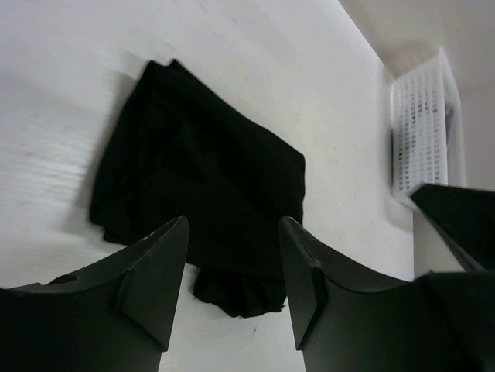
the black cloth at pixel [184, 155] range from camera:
9 inches
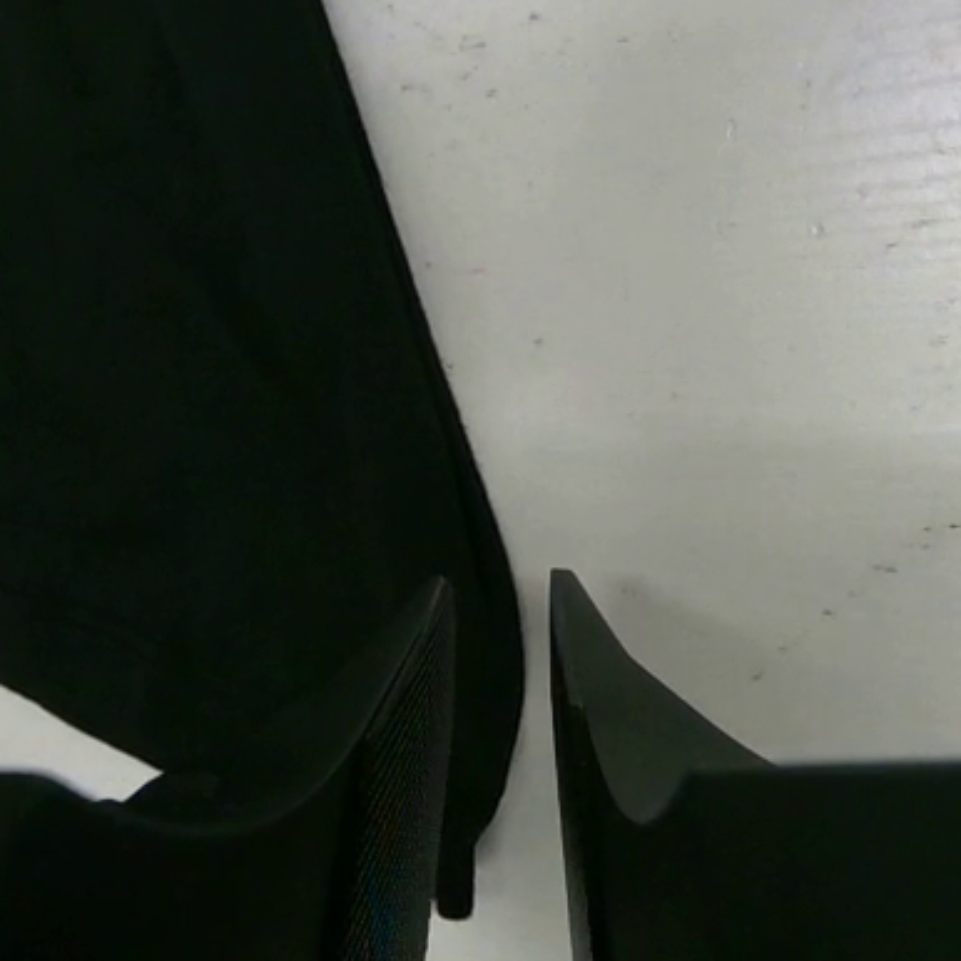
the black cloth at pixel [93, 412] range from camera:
9 inches
